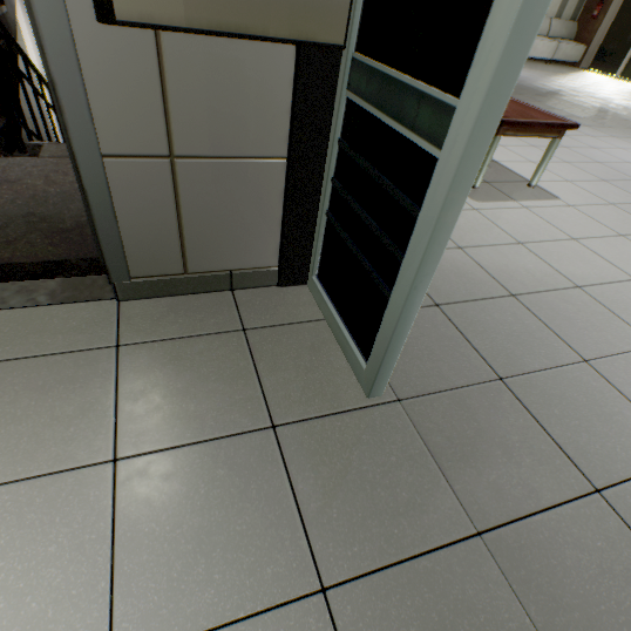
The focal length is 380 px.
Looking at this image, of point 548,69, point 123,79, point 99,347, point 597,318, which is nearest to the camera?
point 123,79

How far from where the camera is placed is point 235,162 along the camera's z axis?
1458 millimetres

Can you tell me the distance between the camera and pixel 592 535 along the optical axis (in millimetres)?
1142

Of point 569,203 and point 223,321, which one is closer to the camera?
point 223,321

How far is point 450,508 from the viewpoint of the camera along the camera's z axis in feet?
3.75

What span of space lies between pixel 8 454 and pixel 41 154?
2487 mm

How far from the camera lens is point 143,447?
3.75ft

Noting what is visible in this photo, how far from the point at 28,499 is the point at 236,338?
0.85 metres

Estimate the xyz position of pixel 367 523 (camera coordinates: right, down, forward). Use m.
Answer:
(0.15, 0.61, 1.07)

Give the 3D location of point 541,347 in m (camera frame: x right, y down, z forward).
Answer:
(1.07, 0.16, 1.81)

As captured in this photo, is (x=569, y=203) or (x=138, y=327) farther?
(x=569, y=203)

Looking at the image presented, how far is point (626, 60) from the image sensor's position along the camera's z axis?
40.4ft

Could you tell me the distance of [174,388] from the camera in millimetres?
1331

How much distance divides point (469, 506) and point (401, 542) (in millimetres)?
267

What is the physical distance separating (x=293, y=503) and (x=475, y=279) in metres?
1.67

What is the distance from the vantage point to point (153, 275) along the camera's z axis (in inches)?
64.4

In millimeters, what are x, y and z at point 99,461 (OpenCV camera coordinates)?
(-658, 446, 1090)

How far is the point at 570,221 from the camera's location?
3.07 metres

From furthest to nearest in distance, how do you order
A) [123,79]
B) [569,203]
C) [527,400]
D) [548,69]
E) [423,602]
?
1. [548,69]
2. [569,203]
3. [527,400]
4. [123,79]
5. [423,602]

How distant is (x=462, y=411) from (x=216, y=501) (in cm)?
96

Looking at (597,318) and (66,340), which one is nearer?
(66,340)

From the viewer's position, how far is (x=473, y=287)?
2.13 meters

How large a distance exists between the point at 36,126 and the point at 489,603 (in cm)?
414
